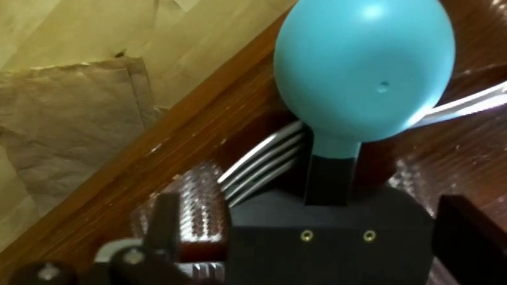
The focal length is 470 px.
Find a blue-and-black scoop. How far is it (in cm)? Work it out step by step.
Position in the image: (359, 72)
Endpoints: (289, 12), (407, 128)
Size in the image = √((407 - 289)² + (128 - 12)²) = 165 px
Actual size ≈ 6.6 cm
Distance from the camera = focal length · actual size / size in the image = 470 · 6.6 / 165 = 18.8 cm
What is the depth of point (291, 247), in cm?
22.0
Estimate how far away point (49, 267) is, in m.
0.11
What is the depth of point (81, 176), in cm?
45.3
